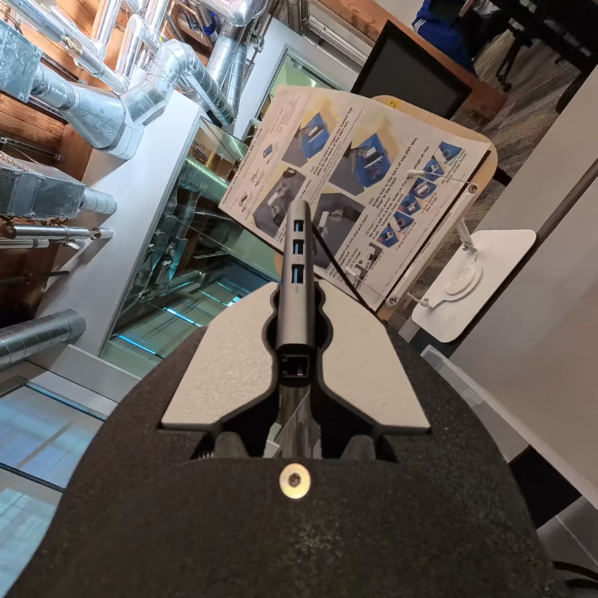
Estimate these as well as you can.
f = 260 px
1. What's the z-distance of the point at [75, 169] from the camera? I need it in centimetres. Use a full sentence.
From where the picture was taken, the point at [75, 169] is about 253.7cm away.
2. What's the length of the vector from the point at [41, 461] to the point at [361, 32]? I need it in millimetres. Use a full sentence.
Going straight from the point at [41, 461] to the point at [361, 32] covers 4709mm.
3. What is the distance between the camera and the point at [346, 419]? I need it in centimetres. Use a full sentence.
The z-distance from the camera to the point at [346, 419] is 6.7cm.
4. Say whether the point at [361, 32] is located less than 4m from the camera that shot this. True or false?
true
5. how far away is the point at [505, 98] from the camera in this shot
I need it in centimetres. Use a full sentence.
The range from the camera to the point at [505, 98] is 234.4cm.
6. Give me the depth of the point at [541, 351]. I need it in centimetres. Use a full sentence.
The z-distance from the camera to the point at [541, 351] is 30.6cm.
